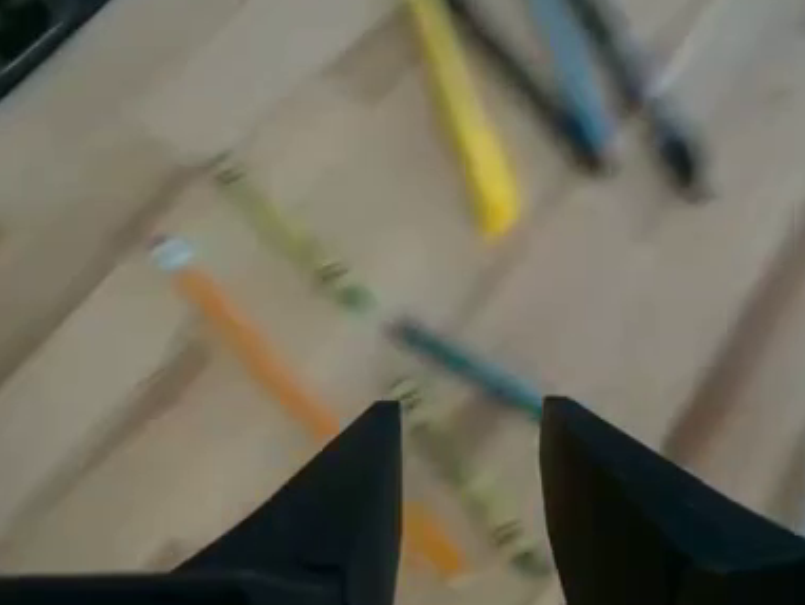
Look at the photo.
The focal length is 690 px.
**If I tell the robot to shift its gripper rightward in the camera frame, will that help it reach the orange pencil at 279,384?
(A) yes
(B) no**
(B)

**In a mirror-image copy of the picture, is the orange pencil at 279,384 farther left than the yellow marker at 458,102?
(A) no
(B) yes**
(A)

